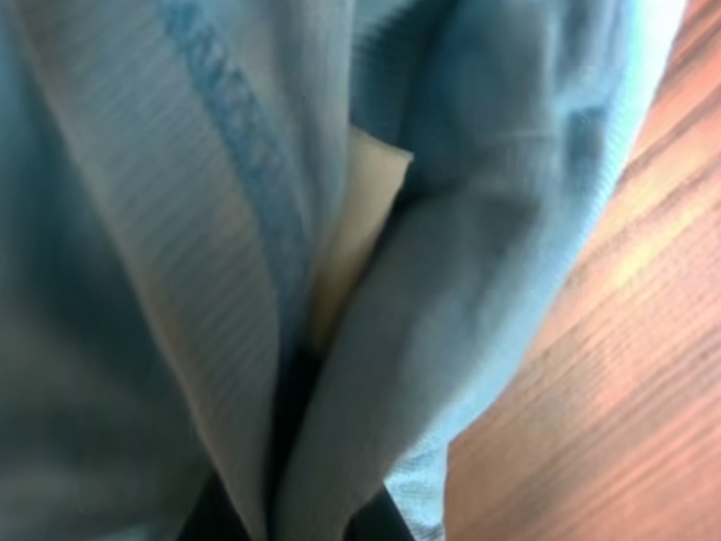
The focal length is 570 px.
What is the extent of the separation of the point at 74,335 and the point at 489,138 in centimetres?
8.9

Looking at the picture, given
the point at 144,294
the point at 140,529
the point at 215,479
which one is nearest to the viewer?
the point at 215,479

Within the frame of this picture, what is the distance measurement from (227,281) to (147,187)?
21 mm

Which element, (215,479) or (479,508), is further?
(479,508)

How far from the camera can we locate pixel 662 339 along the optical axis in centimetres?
12.0

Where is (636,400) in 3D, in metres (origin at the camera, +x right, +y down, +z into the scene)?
(0.058, 0.028, 0.127)

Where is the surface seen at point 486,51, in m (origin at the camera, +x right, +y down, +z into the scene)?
(0.019, -0.034, 0.091)

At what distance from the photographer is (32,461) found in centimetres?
12.3

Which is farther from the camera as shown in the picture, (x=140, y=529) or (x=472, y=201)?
(x=140, y=529)

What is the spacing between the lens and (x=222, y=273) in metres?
0.09

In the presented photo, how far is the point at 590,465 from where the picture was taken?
13.4cm

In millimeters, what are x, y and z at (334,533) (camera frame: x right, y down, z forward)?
(-3, 33, 71)

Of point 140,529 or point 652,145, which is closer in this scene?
point 652,145

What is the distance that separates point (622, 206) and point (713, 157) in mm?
16

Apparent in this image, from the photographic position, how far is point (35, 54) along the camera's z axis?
0.09m

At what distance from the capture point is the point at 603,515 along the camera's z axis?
0.464 ft

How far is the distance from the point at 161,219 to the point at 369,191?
1.39 inches

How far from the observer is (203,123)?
0.297 ft

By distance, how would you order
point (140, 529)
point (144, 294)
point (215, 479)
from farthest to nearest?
1. point (140, 529)
2. point (144, 294)
3. point (215, 479)

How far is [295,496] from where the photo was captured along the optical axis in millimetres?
74

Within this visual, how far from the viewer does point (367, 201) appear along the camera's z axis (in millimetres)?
95

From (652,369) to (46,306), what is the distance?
0.413 ft

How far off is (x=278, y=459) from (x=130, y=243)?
0.04 metres
